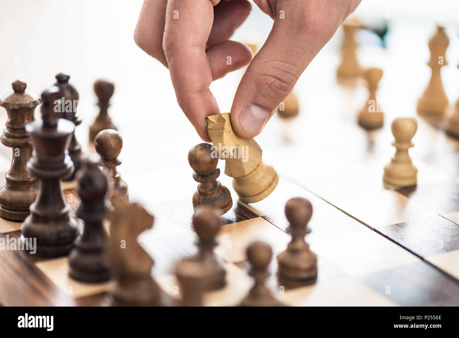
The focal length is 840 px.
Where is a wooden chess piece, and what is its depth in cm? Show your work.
Location: (49, 177)
Edges: (51, 87), (51, 255)
Apparent span = 255 - 87 = 168 px
Real span ≈ 8.3 cm
Depth = focal length · real span / apparent span = 840 · 8.3 / 168 = 41.5 cm
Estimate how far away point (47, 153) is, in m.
0.405
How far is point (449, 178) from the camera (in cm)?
54.0
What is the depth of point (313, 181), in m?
0.529
